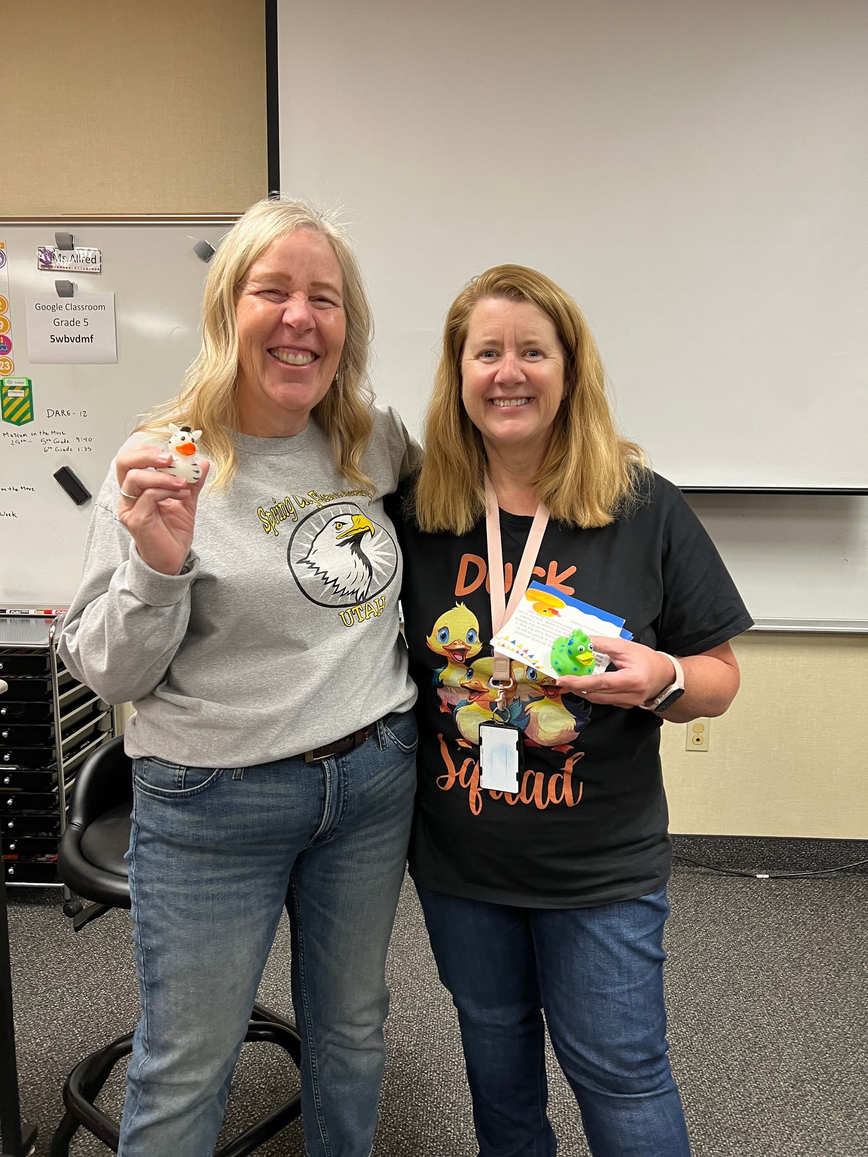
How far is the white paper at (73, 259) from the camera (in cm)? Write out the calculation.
Endpoints: (37, 258), (101, 260)
True size ≈ 22.3 cm
Apparent size = √((101 - 37)² + (260 - 258)²) = 64 px
Focal length ≈ 790 px
Depth = focal length × true size / apparent size = 790 × 22.3 / 64 = 275.3 cm
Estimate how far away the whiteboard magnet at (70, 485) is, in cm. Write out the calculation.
Endpoints: (58, 469), (85, 501)
True size ≈ 15.4 cm
Apparent size = √((85 - 58)² + (501 - 469)²) = 42 px
Depth = focal length × true size / apparent size = 790 × 15.4 / 42 = 289.7 cm
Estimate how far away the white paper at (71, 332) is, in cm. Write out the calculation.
Endpoints: (26, 327), (115, 327)
True size ≈ 31.2 cm
Apparent size = 115 - 26 = 89 px
Depth = focal length × true size / apparent size = 790 × 31.2 / 89 = 276.9 cm
